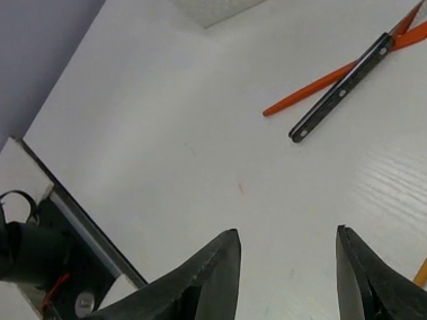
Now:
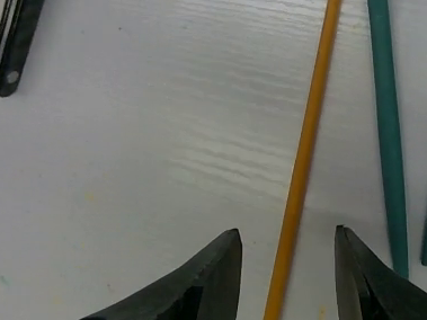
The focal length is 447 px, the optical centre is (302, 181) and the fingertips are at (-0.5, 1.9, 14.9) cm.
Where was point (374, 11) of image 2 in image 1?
out of view
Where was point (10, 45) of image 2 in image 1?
[313, 117]
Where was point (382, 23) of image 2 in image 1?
out of view
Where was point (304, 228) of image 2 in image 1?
out of view
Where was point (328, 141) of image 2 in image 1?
out of view
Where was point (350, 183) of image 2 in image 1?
out of view
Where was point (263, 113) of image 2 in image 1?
out of view
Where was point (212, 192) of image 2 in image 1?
[389, 224]
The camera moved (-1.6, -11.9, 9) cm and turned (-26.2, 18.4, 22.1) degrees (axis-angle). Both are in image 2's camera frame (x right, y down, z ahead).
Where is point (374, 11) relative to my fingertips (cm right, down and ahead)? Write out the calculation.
Same point in image 1: out of view, so can't triangulate
Depth by eye ~ 16.2 cm
Right of the camera = (x - centre x) * depth / focal length = (374 - 302) * 16.2 / 447 = 2.6 cm
Down from the camera = (y - centre y) * depth / focal length = (11 - 181) * 16.2 / 447 = -6.2 cm
Offset = (right, down, depth) - fingertips = (2.6, -6.2, 16.2) - (-0.5, 1.9, 14.9) = (3.1, -8.1, 1.3) cm
Between the fingers? no
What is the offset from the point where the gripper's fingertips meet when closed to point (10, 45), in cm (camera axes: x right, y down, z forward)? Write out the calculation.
Same point in image 1: (313, 117)
Lens distortion: small
Corrected for the turn = (313, 117) rotated by (26.2, -18.4, -22.1) degrees = (74, -99)
Disparity in y = -99 - 45 = -144 px
Pixels from centre = -99 - 181 = -280 px
Depth = (focal length * move down - pixels from centre * move ahead) / disparity = (447 * (-11.9) - (-280) * 9) / (-144) = (-5319.3 - (-2520)) / (-144) = -2799.3 / (-144) = 19.4 cm
Right of the camera ~ -12.9 cm
Down from the camera ~ -6.0 cm
Offset = (right, down, depth) - fingertips = (-12.9, -6.0, 19.4) - (-0.5, 1.9, 14.9) = (-12.4, -7.9, 4.5) cm
Between the fingers? no
